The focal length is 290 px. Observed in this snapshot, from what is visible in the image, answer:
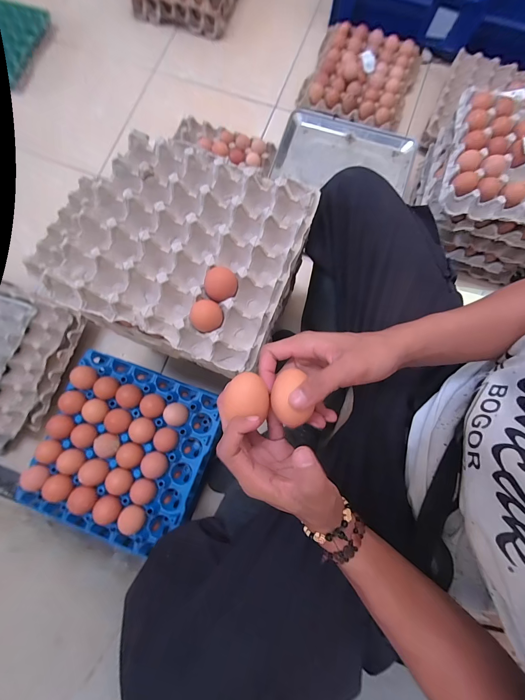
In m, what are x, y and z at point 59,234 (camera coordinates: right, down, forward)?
(-0.496, -0.283, 0.704)

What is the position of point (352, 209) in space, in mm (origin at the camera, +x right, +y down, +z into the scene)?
(141, -218, 449)

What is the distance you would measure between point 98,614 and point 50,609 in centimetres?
6.1

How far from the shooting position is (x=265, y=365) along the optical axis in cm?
28.5

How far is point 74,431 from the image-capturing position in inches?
19.92

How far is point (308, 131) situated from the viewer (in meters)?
0.729

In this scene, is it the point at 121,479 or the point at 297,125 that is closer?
the point at 121,479

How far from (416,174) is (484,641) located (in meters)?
0.971

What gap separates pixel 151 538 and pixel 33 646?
174 millimetres

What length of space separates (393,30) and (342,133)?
1.389 ft

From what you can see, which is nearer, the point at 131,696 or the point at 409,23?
the point at 131,696

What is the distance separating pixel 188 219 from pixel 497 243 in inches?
26.19

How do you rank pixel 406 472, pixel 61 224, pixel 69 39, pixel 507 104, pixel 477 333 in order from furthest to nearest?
1. pixel 69 39
2. pixel 61 224
3. pixel 507 104
4. pixel 406 472
5. pixel 477 333

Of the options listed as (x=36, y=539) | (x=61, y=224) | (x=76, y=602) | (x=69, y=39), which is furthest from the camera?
(x=69, y=39)

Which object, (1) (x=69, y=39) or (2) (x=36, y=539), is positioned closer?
(2) (x=36, y=539)

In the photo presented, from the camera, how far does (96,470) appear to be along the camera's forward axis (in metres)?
0.490

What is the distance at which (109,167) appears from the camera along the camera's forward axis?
85.6 cm

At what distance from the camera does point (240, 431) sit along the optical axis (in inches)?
9.43

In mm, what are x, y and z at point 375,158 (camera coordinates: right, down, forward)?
(282, -479, 719)

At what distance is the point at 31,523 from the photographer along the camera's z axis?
1.772 ft

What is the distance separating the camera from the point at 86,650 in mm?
354

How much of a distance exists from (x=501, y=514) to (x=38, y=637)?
1.686ft

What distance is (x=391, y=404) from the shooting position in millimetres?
390
